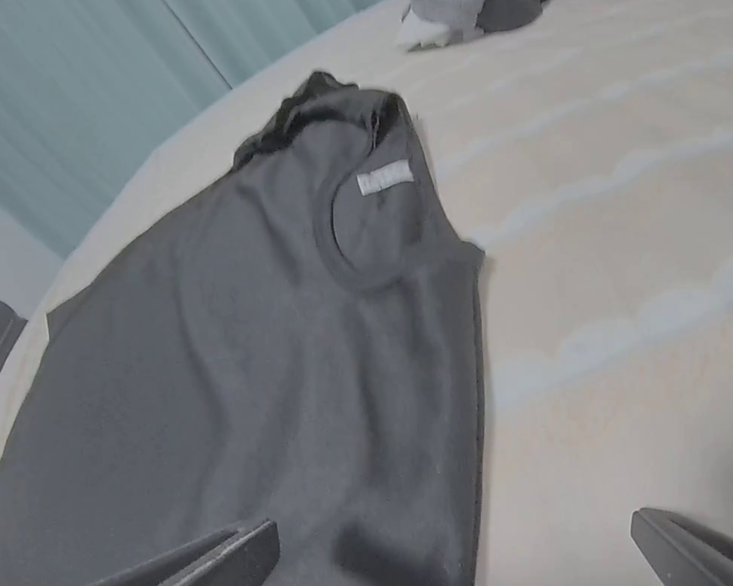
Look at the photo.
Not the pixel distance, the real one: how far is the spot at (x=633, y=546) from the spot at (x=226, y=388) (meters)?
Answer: Around 0.183 m, point to point.
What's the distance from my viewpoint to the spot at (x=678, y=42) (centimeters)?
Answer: About 18.8 cm.
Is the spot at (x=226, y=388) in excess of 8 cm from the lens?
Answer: yes
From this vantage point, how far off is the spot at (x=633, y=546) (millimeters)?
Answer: 70 mm.
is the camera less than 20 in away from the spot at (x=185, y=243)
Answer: yes
